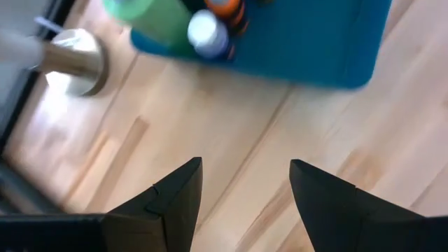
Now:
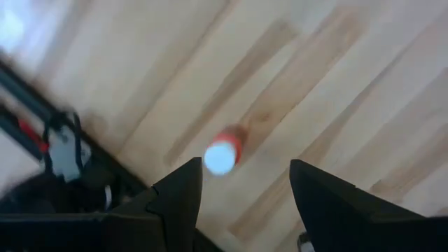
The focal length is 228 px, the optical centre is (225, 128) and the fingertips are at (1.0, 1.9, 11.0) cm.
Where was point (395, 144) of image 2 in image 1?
out of view
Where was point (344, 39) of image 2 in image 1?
[366, 178]
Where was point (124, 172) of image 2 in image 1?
out of view
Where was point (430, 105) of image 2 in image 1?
out of view
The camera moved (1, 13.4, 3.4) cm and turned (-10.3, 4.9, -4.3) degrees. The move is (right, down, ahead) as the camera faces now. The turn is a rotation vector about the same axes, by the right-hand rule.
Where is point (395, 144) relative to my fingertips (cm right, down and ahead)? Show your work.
Match in image 1: out of view, so can't triangulate
Depth by eye ≈ 26.3 cm
Right of the camera ≈ 19.9 cm
Down from the camera ≈ 1.9 cm
Offset = (right, down, depth) - fingertips = (19.9, 1.9, 26.3) - (1.0, 1.9, 11.0) = (18.9, 0.0, 15.3) cm
Between the fingers? no
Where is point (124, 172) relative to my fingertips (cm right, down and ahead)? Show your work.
Match in image 1: out of view, so can't triangulate
Depth by eye ≈ 31.3 cm
Right of the camera ≈ -14.0 cm
Down from the camera ≈ 6.2 cm
Offset = (right, down, depth) - fingertips = (-14.0, 6.2, 31.3) - (1.0, 1.9, 11.0) = (-15.0, 4.3, 20.3) cm
Between the fingers? no
